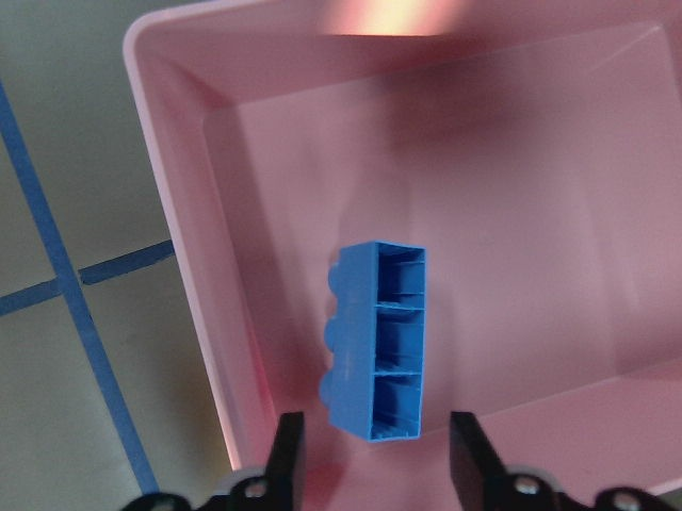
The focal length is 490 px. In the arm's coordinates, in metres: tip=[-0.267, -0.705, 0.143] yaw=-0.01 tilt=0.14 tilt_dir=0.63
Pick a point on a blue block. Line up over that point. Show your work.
Blue block: at (373, 388)
Spot straight below the gripper: (346, 362)
Gap right in the picture ~ 0.011 m
Gap up in the picture ~ -0.009 m
Picture right, in the arm's axes = (cos(yaw), sin(yaw)) = (cos(-0.01), sin(-0.01)) = (1.000, -0.010)
Picture up, in the arm's axes = (-sin(yaw), cos(yaw)) = (0.010, 1.000)
Move = gap right * picture right + gap up * picture up = 0.011 * (1.000, -0.010) + (-0.009) * (0.010, 1.000) = (0.011, -0.009) m
Goal = tip + move = (-0.267, -0.705) + (0.011, -0.009) = (-0.256, -0.714) m
Distance to move = sqrt(0.011**2 + (-0.009)**2) = 0.014 m
Already lined up (within 0.02 m)? 0.014 < 0.02, so yes
